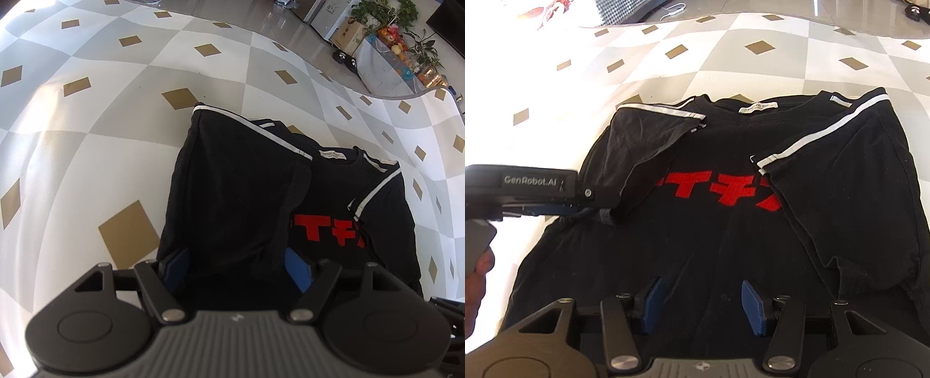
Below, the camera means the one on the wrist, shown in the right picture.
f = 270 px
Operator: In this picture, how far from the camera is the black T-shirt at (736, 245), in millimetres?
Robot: The black T-shirt at (736, 245) sits 204 millimetres from the camera.
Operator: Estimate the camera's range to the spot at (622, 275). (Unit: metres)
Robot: Relative to the camera, the spot at (622, 275) sits at a depth of 0.214 metres.
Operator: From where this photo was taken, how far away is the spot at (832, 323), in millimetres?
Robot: The distance between the lens and the spot at (832, 323) is 69 millimetres.
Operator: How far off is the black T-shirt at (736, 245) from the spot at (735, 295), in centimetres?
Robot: A straight line from the spot at (735, 295) to the black T-shirt at (736, 245) would be 4.1 centimetres long.
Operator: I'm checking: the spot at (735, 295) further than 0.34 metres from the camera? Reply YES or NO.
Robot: NO
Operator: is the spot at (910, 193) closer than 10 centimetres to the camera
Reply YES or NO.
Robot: NO
